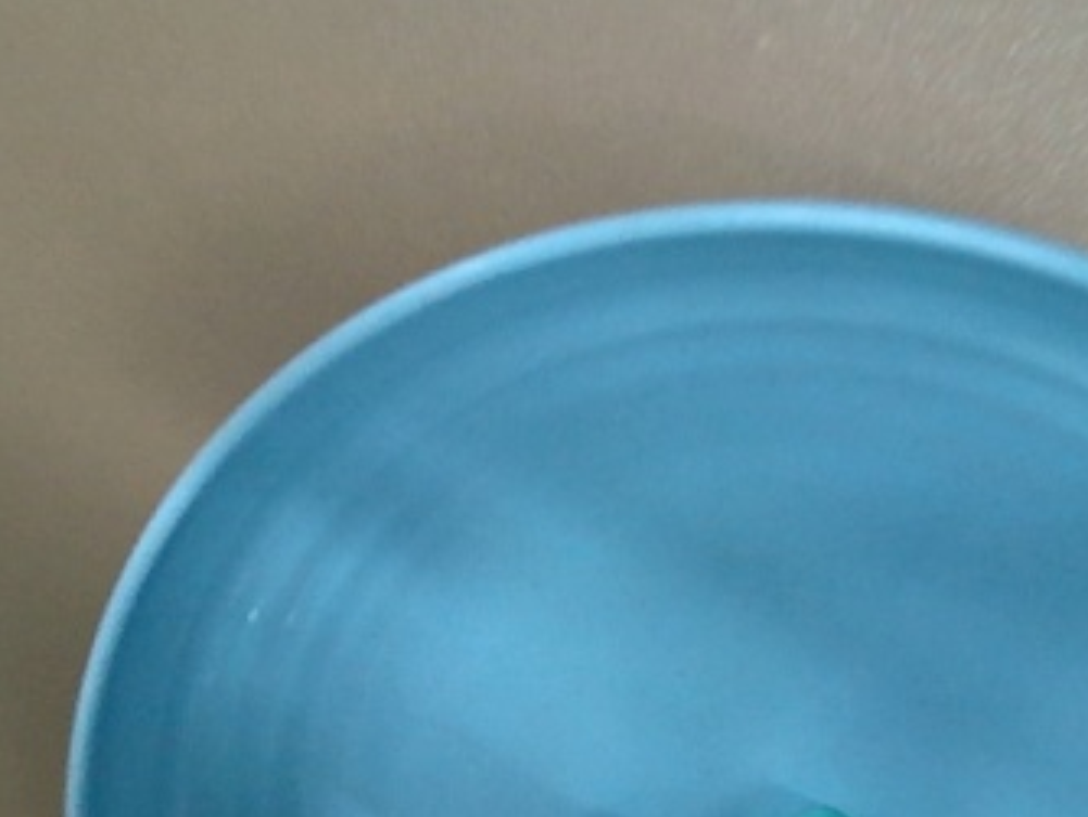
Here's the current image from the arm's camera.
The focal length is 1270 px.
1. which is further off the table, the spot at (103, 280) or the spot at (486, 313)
the spot at (486, 313)
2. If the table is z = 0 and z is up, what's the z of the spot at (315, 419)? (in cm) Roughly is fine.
around 2 centimeters
